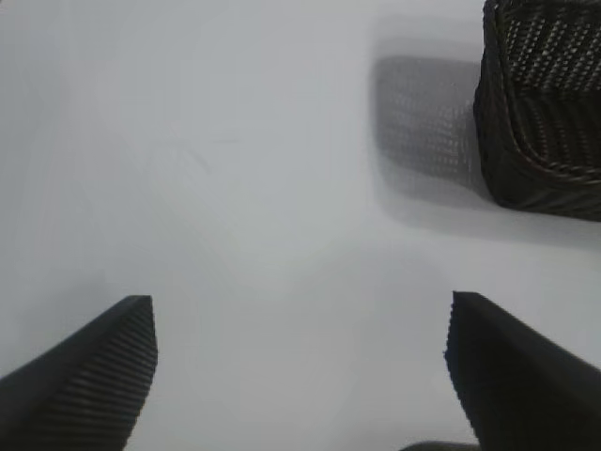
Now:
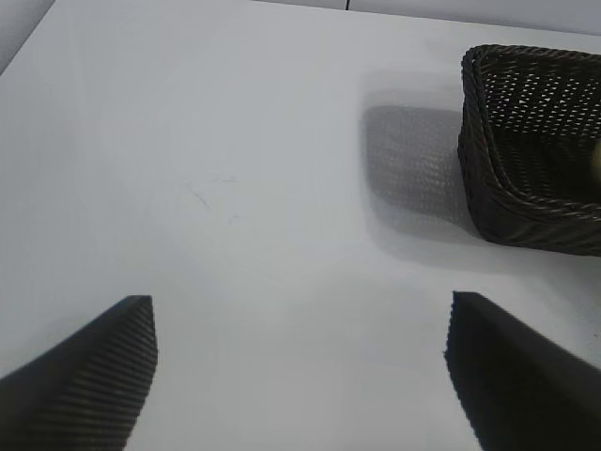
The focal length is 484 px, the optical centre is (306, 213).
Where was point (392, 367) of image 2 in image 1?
[398, 338]
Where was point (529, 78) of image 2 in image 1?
[555, 26]
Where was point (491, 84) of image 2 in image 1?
[514, 32]
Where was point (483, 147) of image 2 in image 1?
[502, 108]
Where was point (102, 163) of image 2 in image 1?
[96, 120]
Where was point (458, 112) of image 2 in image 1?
[476, 64]
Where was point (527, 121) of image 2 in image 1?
[549, 75]
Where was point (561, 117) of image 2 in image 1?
[586, 71]
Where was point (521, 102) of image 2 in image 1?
[545, 54]
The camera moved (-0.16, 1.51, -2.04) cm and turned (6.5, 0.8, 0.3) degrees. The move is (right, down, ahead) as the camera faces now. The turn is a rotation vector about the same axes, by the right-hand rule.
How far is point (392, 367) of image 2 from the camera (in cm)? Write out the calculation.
Same point in image 1: (398, 338)
Lens distortion: small
Corrected for the turn = (398, 338) rotated by (-6.5, -0.8, -0.3) degrees = (395, 398)
Disparity in y = 398 - 367 = 31 px
Pixels from centre = 398 - 213 = 185 px
Depth = (focal length * move down - pixels from centre * move ahead) / disparity = (484 * 1.51 - 185 * (-2.04)) / 31 = (730.84 - (-377.4)) / 31 = 1108.24 / 31 = 35.7 cm
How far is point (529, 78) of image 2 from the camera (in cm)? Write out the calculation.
Same point in image 1: (555, 26)
Lens distortion: small
Corrected for the turn = (555, 26) rotated by (-6.5, -0.8, -0.3) degrees = (537, 87)
Disparity in y = 87 - 78 = 9 px, too small to triangulate
Depth: about 47.2 cm
